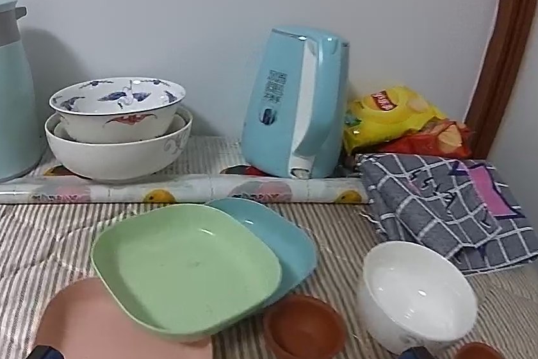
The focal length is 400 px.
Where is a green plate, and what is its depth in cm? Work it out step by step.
Position in the image: (186, 270)
Endpoints: (120, 306), (247, 229)
Apparent span = √((247 − 120)² + (306 − 229)²) = 149 px
Actual span ≈ 13.3 cm
Depth = focal length × actual span / apparent span = 400 × 13.3 / 149 = 35.7 cm
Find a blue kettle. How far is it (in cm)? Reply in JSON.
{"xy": [1, 143], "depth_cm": 43.9}
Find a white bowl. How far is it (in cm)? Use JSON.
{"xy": [122, 160], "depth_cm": 42.8}
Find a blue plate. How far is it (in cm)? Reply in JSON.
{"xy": [293, 247], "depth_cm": 41.2}
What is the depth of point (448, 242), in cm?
39.2
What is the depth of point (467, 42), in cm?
58.3
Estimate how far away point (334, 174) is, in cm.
55.7
